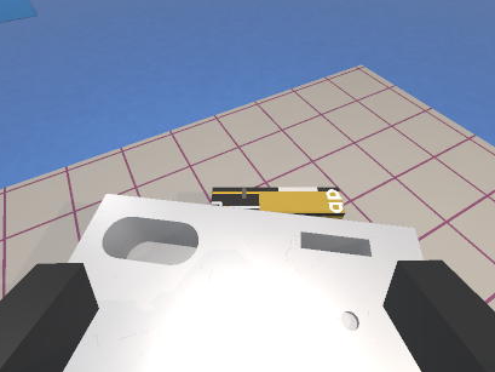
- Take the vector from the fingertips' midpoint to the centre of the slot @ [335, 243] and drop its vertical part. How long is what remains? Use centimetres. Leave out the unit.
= 6.5
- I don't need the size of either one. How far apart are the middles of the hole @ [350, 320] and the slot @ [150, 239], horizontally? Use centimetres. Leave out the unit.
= 11.5
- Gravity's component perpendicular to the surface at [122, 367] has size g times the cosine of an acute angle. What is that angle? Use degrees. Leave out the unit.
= 0
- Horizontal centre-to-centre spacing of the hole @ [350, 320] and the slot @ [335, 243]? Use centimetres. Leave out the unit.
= 4.0
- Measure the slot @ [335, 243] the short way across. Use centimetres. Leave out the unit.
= 1.1
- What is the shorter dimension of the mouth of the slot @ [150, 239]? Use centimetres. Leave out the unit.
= 2.7
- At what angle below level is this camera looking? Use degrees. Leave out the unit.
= 52
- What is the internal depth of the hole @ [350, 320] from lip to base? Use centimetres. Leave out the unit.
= 0.3
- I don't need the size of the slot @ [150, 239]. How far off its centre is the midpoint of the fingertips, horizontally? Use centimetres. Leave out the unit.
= 6.9
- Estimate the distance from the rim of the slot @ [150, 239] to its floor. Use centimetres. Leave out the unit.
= 3.6
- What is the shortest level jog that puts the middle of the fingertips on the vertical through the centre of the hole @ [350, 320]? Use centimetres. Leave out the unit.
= 5.2
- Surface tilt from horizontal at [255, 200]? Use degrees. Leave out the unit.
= 0
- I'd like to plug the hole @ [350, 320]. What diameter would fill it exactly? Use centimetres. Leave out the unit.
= 0.9
